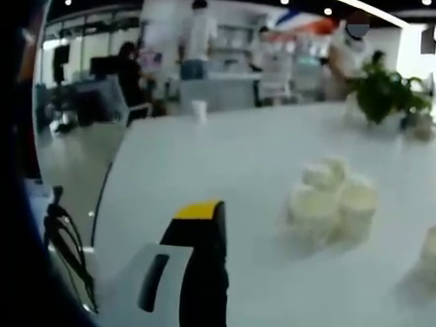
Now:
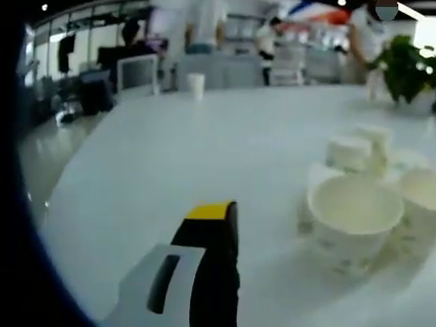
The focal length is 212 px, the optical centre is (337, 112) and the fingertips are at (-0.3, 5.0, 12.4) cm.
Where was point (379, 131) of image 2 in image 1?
[339, 159]
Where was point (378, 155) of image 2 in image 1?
[338, 176]
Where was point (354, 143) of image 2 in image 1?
[320, 168]
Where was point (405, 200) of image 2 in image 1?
[356, 209]
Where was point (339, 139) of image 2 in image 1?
[310, 165]
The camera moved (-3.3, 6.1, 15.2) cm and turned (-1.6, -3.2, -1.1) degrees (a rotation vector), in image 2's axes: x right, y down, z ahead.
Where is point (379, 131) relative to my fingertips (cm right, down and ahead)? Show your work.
In image 1: (339, 159)
Lens distortion: small
Corrected for the turn = (339, 159) rotated by (1.6, 3.2, 1.1) degrees = (350, 153)
Shift in x = 350 - 379 = -29 px
Pixels from centre = 350 - 337 = 13 px
Depth = (focal length * move right - pixels from centre * move ahead) / shift = (212 * (-3.3) - 13 * 15.2) / (-29) = (-699.6 - 197.6) / (-29) = -897.2 / (-29) = 30.9 cm
Right of the camera = (x - centre x) * depth / focal length = (379 - 337) * 30.9 / 212 = 6.1 cm
Down from the camera = (y - centre y) * depth / focal length = (131 - 112) * 30.9 / 212 = 2.8 cm
Offset = (right, down, depth) - fingertips = (6.1, 2.8, 30.9) - (-0.3, 5.0, 12.4) = (6.4, -2.2, 18.5) cm
Is that point where the fingertips would close? no
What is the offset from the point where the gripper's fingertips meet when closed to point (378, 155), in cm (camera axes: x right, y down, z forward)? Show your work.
In image 1: (338, 176)
Lens distortion: small
Corrected for the turn = (338, 176) rotated by (1.6, 3.2, 1.1) degrees = (349, 170)
Shift in x = 349 - 378 = -29 px
Pixels from centre = 349 - 337 = 12 px
Depth = (focal length * move right - pixels from centre * move ahead) / shift = (212 * (-3.3) - 12 * 15.2) / (-29) = (-699.6 - 182.4) / (-29) = -882 / (-29) = 30.4 cm
Right of the camera = (x - centre x) * depth / focal length = (378 - 337) * 30.4 / 212 = 5.9 cm
Down from the camera = (y - centre y) * depth / focal length = (155 - 112) * 30.4 / 212 = 6.2 cm
Offset = (right, down, depth) - fingertips = (5.9, 6.2, 30.4) - (-0.3, 5.0, 12.4) = (6.2, 1.2, 18.0) cm
Is that point where the fingertips would close? no
